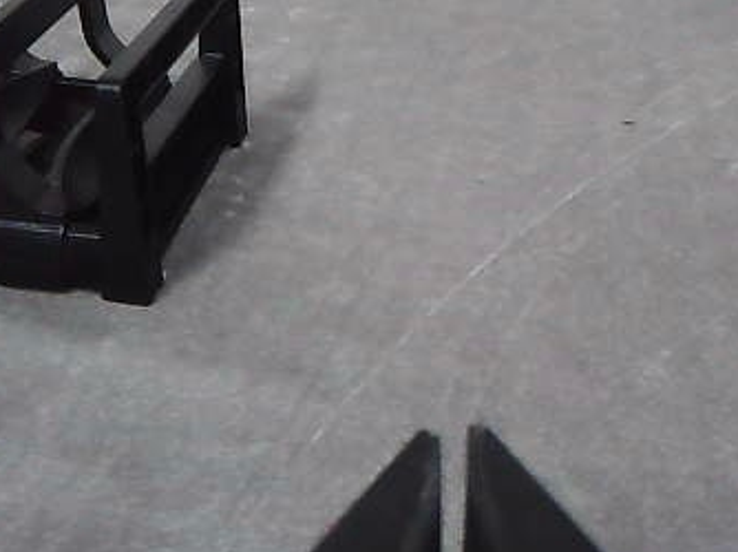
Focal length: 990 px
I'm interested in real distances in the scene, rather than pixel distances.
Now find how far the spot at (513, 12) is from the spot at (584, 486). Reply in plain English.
Straight-line distance, the spot at (584, 486) to the spot at (513, 12): 34.1 cm.
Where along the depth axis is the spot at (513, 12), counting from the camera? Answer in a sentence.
The camera's distance to the spot at (513, 12) comes out to 54.4 cm.
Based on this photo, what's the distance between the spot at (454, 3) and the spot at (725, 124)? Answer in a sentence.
Measured point to point, the spot at (454, 3) and the spot at (725, 124) are 18.1 cm apart.
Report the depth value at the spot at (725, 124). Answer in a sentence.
In camera coordinates, the spot at (725, 124) has a depth of 44.3 cm.
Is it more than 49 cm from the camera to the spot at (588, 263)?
no
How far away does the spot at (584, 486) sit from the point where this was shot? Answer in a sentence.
Measured from the camera, the spot at (584, 486) is 27.2 cm away.
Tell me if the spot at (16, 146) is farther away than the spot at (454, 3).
no
